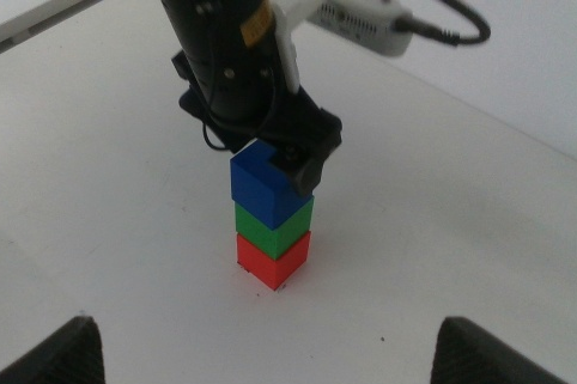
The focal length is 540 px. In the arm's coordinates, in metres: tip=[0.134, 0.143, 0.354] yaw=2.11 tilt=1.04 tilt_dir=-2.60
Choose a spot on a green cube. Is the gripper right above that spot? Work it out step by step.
Green cube: at (274, 241)
Spot straight below the gripper: below the picture
Offset right in the picture ~ 0.024 m
Offset up in the picture ~ 0.226 m
Picture right, in the arm's axes = (cos(yaw), sin(yaw)) = (cos(2.11), sin(2.11)) = (-0.513, 0.858)
Picture up, in the arm's axes = (-sin(yaw), cos(yaw)) = (-0.858, -0.513)
Move = offset right * picture right + offset up * picture up = 0.024 * (-0.513, 0.858) + 0.226 * (-0.858, -0.513) = (-0.206, -0.095) m
New position = tip + move = (0.134, 0.143) + (-0.206, -0.095) = (-0.072, 0.048) m
Length of the move = sqrt((-0.206)**2 + (-0.095)**2) = 0.227 m
Lined up (within 0.02 m)? 0.227 >= 0.02, so no
